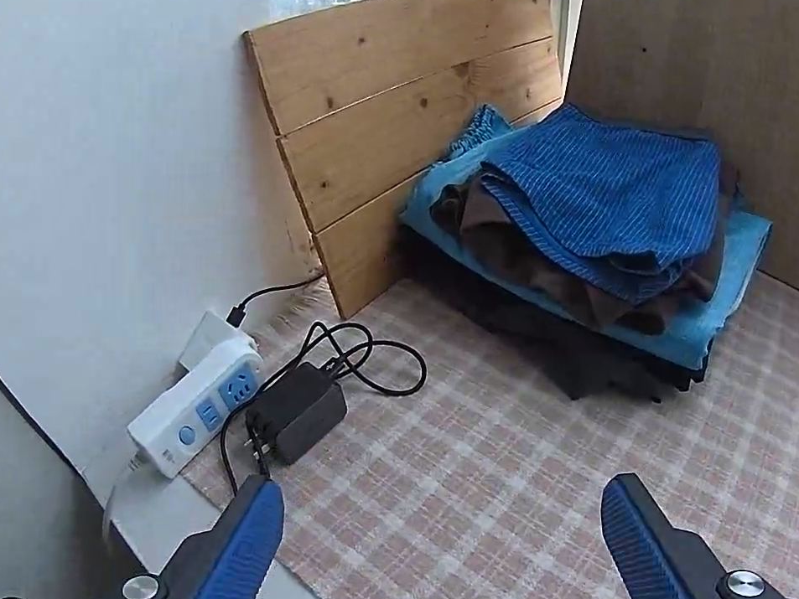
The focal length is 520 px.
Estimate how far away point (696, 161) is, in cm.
41.8
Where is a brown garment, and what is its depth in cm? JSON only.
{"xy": [467, 210], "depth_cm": 37.5}
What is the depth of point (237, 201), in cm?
40.1
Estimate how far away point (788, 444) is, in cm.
35.7
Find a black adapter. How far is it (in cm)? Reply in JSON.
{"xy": [290, 418], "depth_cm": 34.4}
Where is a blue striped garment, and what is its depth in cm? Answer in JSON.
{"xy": [616, 203], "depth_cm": 41.0}
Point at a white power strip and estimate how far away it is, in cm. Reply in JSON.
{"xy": [173, 430], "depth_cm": 33.1}
